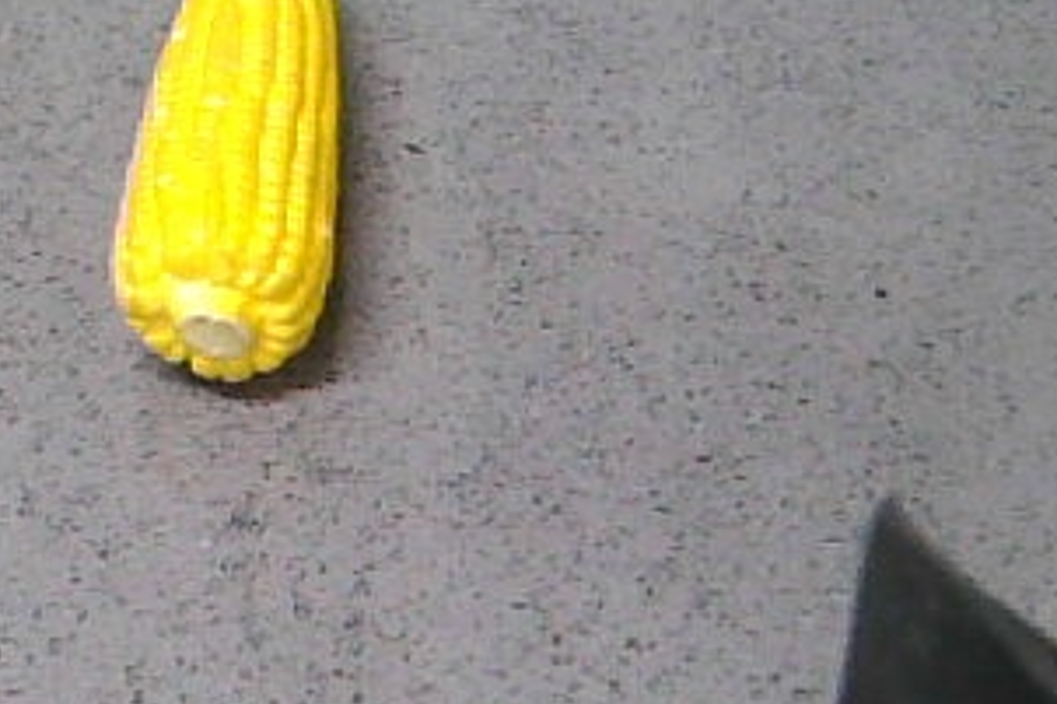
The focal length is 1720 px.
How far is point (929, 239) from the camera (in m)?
0.442
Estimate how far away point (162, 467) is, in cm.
39.6
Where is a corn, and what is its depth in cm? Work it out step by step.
Location: (222, 253)
Edge pixels: (140, 122), (336, 157)
Size in the image = sqrt((336 - 140)**2 + (157 - 122)**2) = 199 px
Physical size ~ 4.9 cm
Distance from the camera = focal length * physical size / size in the image = 1720 * 4.9 / 199 = 42.4 cm
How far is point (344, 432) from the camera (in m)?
0.401
